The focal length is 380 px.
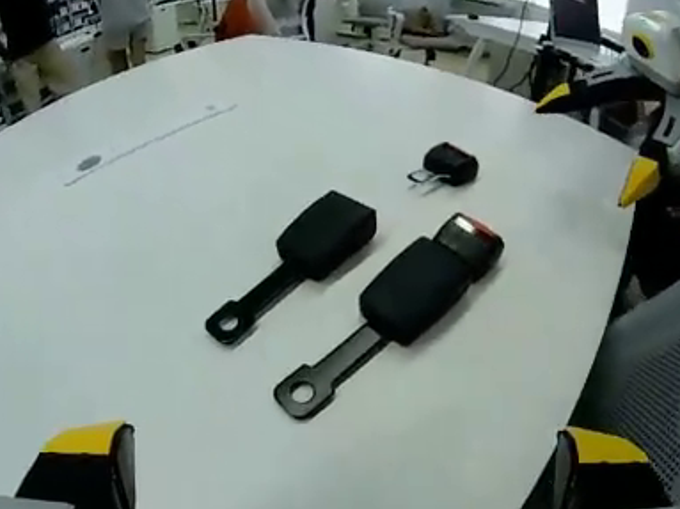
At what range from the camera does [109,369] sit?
21.1cm

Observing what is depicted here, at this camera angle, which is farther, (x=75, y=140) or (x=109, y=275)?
(x=75, y=140)

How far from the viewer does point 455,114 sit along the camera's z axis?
54.8 cm

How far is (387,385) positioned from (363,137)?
0.33 meters

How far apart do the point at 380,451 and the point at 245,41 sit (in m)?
1.09

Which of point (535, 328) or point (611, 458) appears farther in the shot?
point (535, 328)

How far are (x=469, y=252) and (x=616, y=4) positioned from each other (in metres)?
4.35

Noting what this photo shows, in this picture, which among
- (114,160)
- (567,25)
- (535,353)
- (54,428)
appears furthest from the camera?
(567,25)

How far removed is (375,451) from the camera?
0.625 feet

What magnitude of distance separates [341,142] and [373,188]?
0.11 m

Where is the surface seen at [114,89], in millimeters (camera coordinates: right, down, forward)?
(-500, -365, 665)

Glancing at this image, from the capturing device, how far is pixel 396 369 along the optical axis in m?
0.23

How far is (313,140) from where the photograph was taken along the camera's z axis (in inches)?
17.79

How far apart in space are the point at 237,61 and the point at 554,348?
0.84m

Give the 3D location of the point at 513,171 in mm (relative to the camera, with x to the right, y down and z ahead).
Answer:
(216, -103, 424)

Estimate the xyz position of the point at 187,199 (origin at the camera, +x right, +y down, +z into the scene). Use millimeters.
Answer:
(-156, -56, 360)

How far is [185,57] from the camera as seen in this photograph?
2.701 feet

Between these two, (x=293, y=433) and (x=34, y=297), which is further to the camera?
(x=34, y=297)

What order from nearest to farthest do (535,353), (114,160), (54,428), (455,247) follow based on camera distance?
(54,428) → (535,353) → (455,247) → (114,160)

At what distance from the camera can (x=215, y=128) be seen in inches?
18.99

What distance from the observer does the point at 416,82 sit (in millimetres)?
669

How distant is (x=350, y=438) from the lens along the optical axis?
0.642 ft

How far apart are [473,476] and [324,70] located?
2.414ft
